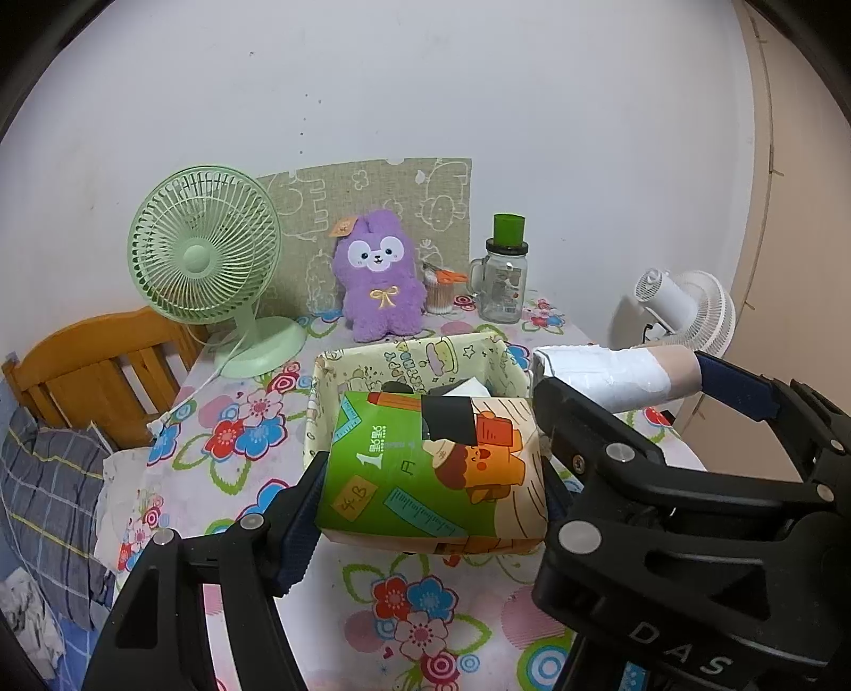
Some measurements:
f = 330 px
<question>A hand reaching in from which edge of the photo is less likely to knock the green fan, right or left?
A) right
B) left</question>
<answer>A)</answer>
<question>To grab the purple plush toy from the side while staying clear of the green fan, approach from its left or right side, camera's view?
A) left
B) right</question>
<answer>B)</answer>
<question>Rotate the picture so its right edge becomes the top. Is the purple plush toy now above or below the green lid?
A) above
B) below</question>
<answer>B)</answer>
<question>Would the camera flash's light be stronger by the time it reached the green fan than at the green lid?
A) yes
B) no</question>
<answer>A)</answer>
